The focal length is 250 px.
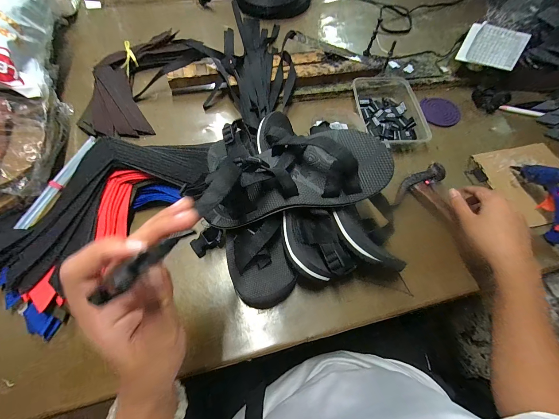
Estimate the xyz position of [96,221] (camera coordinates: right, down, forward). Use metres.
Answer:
(-0.252, 0.017, 0.346)

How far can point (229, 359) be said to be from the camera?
1.019 ft

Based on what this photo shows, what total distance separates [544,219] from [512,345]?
0.763ft

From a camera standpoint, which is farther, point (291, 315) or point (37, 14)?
point (37, 14)

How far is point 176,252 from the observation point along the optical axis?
358mm

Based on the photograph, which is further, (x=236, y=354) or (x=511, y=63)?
(x=511, y=63)

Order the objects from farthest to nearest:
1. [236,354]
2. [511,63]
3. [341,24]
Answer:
[341,24] → [511,63] → [236,354]

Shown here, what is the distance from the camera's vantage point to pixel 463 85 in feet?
1.846

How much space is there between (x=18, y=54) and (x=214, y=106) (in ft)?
0.988

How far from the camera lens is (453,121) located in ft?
1.723

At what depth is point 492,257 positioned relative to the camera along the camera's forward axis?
1.048ft

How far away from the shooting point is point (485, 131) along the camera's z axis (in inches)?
20.49

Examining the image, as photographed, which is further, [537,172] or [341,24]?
[341,24]

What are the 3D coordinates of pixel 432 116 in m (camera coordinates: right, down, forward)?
(0.332, -0.201, 0.541)

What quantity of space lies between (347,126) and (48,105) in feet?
1.698

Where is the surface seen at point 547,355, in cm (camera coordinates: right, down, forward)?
(31.2, 17.0, 29.1)

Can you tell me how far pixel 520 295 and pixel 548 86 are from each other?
2.222 ft

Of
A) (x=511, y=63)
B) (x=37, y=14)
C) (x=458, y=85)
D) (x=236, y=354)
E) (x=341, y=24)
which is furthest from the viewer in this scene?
(x=341, y=24)

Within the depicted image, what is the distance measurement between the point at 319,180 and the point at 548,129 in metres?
0.591

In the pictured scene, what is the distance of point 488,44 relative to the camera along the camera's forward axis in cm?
50.1

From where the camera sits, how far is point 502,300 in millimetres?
318

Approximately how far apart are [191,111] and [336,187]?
14.27 inches

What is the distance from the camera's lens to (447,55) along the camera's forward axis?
0.582 metres
